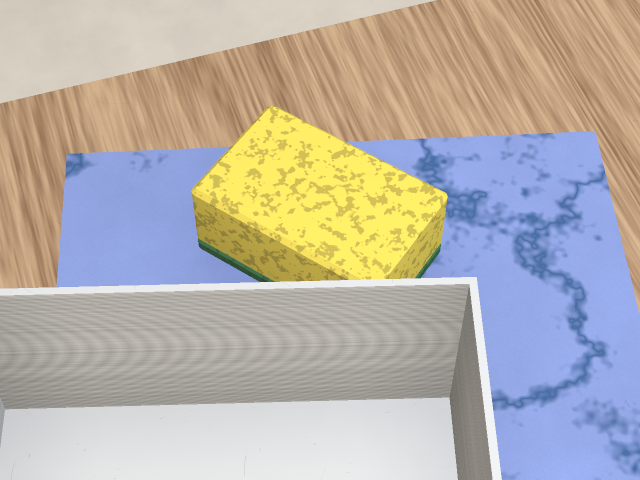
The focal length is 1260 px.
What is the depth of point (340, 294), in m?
0.440
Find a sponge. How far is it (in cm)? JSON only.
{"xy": [314, 208], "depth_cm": 51.0}
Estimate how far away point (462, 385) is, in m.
0.462
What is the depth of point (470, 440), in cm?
44.3
